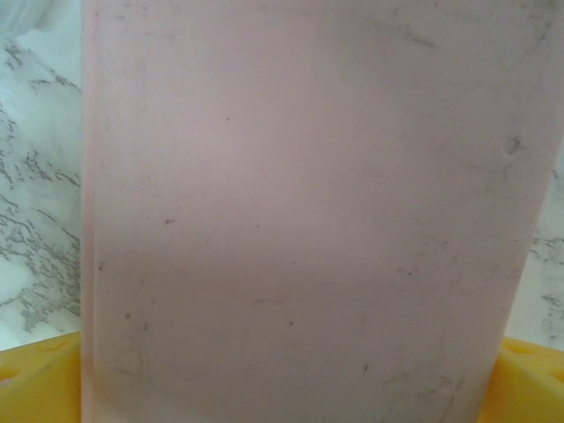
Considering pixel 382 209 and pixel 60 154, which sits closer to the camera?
pixel 382 209

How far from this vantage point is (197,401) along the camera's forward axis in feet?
0.24

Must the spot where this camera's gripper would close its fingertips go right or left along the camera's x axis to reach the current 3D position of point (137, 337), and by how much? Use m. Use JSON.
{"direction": "left", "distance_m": 0.030}

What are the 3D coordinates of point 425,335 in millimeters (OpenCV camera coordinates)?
(29, 25, 71)

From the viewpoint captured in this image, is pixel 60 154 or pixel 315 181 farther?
pixel 60 154

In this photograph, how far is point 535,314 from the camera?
0.10 metres

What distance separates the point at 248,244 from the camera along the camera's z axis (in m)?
0.07

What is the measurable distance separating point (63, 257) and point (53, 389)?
0.04 meters

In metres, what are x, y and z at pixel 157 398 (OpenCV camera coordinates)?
(-0.027, 0.039, 0.073)

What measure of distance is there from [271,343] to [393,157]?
0.04 m

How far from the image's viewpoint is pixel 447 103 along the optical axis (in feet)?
0.21

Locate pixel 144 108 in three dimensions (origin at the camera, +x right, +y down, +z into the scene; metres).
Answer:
(-0.025, -0.019, 0.062)

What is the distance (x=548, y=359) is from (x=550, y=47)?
0.206ft

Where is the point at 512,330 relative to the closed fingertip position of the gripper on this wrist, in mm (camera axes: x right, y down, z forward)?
(68, -1, 9)

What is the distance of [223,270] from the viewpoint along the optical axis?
6.8 centimetres

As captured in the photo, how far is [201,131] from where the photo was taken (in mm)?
63

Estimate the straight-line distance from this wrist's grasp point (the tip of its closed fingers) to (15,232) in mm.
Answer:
80

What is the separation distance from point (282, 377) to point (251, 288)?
0.02m

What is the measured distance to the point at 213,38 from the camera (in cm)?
6.0

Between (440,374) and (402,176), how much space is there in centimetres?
4.3

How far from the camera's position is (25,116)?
0.290 ft

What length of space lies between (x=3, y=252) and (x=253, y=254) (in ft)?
0.26

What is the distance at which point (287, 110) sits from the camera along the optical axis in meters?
0.06

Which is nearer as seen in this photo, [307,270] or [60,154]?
[307,270]
